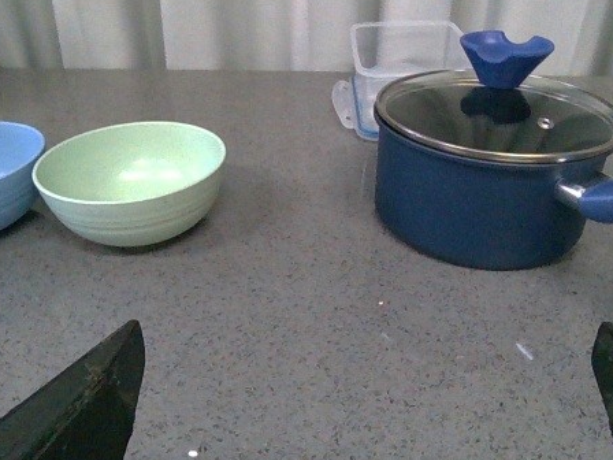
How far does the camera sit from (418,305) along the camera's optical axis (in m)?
0.341

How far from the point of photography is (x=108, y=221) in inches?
13.61

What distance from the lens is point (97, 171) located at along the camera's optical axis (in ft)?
1.417

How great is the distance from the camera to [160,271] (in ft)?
1.213

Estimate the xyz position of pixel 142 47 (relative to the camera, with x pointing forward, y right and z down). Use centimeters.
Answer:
(77.7, -23.5, -26.4)

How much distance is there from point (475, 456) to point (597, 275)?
0.591 ft

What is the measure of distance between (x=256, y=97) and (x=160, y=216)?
0.348 meters

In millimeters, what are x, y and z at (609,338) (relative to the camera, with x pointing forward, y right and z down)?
(96, 54, 19)

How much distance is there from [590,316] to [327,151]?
11.28 inches

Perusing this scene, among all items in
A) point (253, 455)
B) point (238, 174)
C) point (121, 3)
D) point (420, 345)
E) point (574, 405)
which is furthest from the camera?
point (121, 3)

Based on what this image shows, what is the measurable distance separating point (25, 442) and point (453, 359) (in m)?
0.265

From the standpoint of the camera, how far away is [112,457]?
0.291 ft

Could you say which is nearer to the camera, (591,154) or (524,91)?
(591,154)

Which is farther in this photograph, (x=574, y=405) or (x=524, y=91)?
(x=524, y=91)

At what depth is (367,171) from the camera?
49.7cm

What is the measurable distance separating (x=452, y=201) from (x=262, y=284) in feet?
0.440

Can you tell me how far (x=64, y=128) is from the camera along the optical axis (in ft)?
1.944

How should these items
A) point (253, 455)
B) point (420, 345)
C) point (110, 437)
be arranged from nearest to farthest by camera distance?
1. point (110, 437)
2. point (253, 455)
3. point (420, 345)

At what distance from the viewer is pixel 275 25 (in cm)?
74.6

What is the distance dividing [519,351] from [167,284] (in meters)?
0.220

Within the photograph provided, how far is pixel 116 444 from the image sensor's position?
90 mm

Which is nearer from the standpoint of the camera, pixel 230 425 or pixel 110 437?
pixel 110 437

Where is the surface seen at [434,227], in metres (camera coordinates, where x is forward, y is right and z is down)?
(0.366, 0.086, -0.002)
